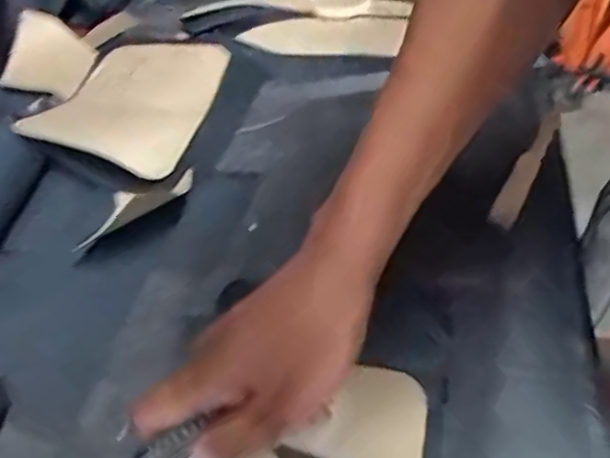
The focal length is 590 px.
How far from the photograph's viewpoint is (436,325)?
43.9 cm

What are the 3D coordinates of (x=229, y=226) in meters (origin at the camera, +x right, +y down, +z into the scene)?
(-0.067, -0.002, 0.530)

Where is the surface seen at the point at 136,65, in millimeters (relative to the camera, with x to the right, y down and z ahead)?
(-191, -186, 670)

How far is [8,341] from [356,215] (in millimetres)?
335

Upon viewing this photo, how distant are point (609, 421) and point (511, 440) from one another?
7.3cm

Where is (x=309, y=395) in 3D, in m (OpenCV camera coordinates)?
(0.002, 0.080, 0.287)

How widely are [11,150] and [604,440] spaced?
0.537 meters

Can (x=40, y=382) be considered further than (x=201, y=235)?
No

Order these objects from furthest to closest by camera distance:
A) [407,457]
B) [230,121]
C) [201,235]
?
[230,121]
[201,235]
[407,457]

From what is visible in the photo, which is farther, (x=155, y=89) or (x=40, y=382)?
(x=155, y=89)

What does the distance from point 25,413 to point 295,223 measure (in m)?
0.254

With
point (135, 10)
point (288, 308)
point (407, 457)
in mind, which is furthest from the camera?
point (135, 10)

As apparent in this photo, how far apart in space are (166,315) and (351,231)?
0.829 feet

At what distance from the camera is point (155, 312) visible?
49.4 cm

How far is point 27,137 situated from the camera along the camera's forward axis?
55.7 cm

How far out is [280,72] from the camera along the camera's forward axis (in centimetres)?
66.1

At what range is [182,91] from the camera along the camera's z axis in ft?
2.203

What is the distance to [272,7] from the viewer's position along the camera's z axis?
74.7cm

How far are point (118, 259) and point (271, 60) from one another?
0.968ft

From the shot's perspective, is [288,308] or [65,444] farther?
[65,444]

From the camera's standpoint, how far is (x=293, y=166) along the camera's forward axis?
57.5 cm

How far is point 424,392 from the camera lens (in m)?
0.407

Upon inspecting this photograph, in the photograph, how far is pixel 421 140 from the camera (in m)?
0.294
